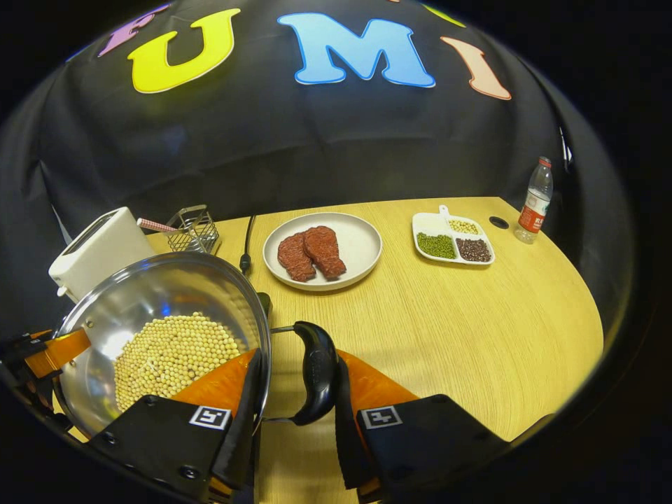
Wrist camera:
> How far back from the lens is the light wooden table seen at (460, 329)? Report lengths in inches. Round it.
11
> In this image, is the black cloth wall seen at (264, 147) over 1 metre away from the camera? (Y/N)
N
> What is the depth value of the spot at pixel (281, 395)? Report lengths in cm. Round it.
21
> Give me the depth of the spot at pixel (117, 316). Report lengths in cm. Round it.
16
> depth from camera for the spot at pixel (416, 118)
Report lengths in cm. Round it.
45
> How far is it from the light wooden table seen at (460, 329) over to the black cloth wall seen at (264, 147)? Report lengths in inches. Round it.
22
